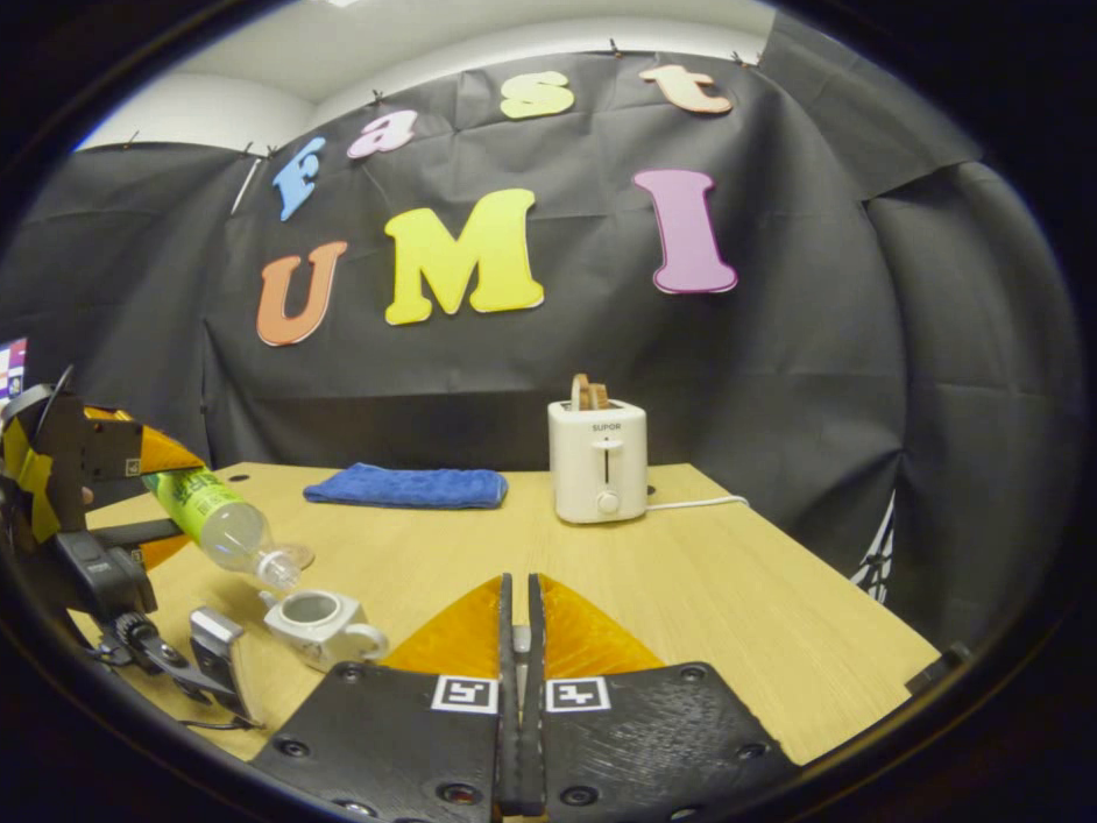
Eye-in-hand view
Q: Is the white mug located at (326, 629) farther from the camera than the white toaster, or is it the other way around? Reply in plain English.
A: Depth comparison of the white mug located at (326, 629) and the white toaster: the farther is the white toaster.
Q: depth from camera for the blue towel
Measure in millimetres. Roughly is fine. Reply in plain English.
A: The distance between the lens and the blue towel is 600 millimetres.
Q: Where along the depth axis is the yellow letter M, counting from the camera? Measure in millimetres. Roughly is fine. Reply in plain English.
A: The yellow letter M is at a depth of 690 millimetres.
